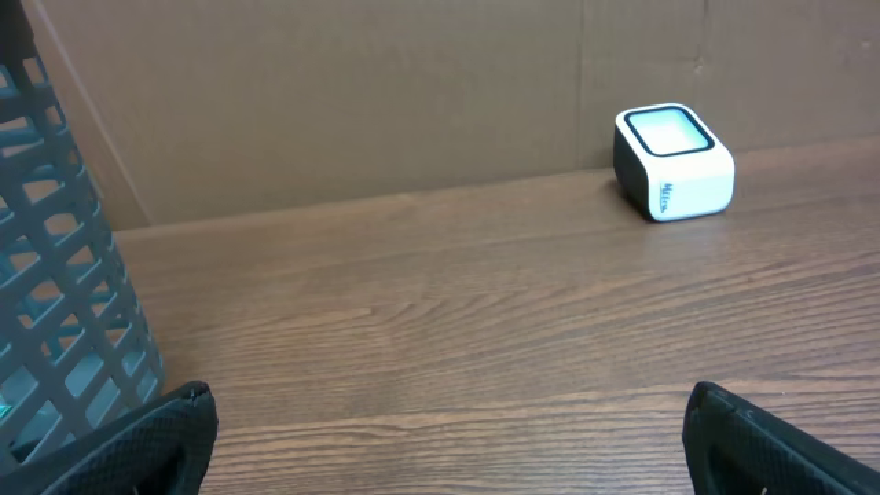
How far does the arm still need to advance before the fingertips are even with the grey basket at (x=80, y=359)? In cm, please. 11.0 cm
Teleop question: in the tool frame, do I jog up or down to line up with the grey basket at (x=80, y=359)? down
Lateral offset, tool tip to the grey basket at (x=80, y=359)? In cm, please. 18.7 cm to the left
